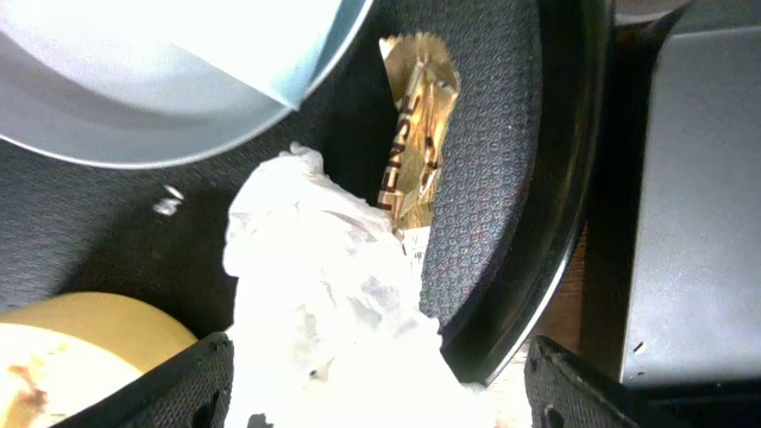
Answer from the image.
To point right at the light-blue cup seen at column 155, row 82, I need to shift 9 centimeters to the left and 6 centimeters up.
In the wrist camera view, aligning the jaws with the shallow black rectangular tray seen at column 702, row 214 takes a move of 14 centimeters to the right and 0 centimeters up.
The side of the gripper that the round black tray seen at column 560, row 238 is on is the right.
The fingertips would draw level with the light-blue cup seen at column 155, row 82 after a forward move of 8 centimeters.
The along-axis distance from the fingertips to the round black tray seen at column 560, row 238 works out to 6 centimeters.
